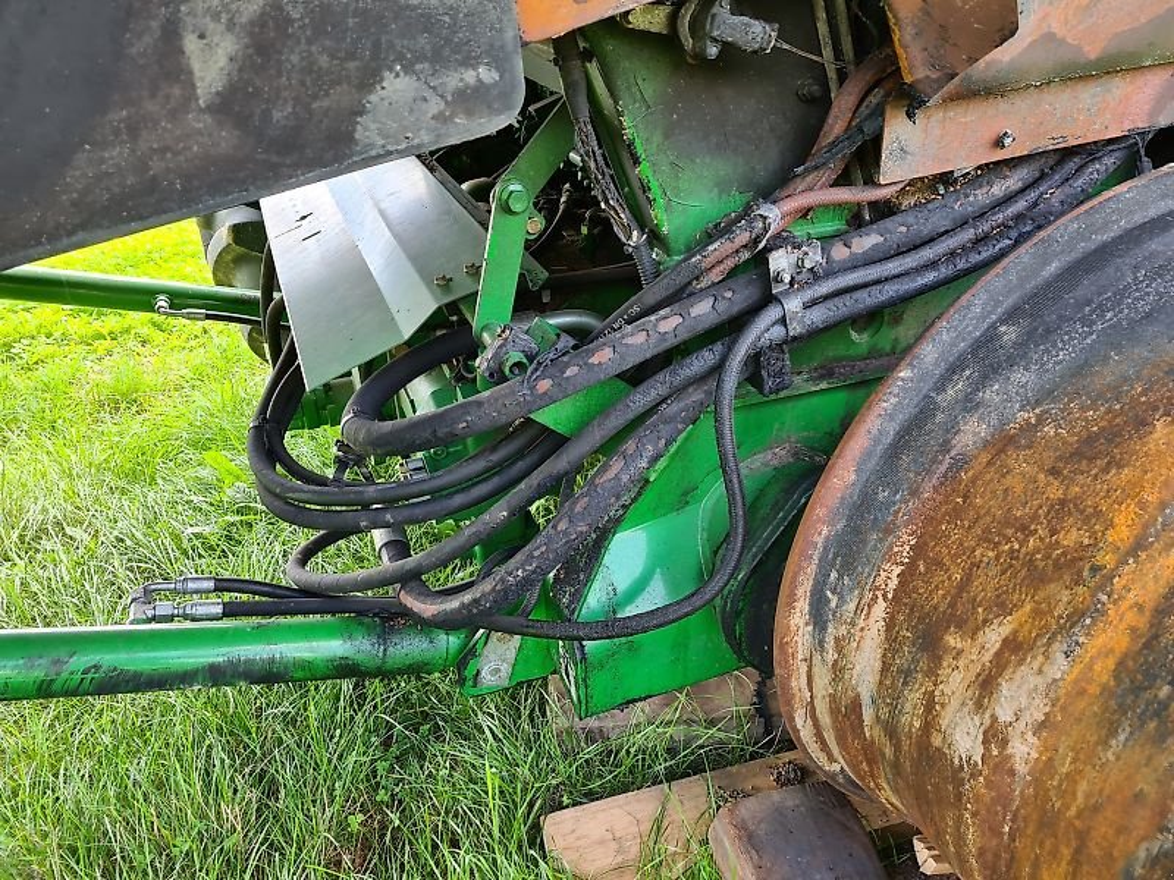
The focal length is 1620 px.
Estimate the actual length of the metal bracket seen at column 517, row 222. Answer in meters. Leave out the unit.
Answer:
0.29
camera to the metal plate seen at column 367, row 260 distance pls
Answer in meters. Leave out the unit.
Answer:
2.28
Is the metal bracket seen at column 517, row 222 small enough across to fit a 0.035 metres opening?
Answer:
No.
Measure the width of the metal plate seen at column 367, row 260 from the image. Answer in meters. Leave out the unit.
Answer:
0.28
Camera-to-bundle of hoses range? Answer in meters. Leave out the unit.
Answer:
1.83
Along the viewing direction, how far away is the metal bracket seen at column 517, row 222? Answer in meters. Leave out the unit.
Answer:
1.86
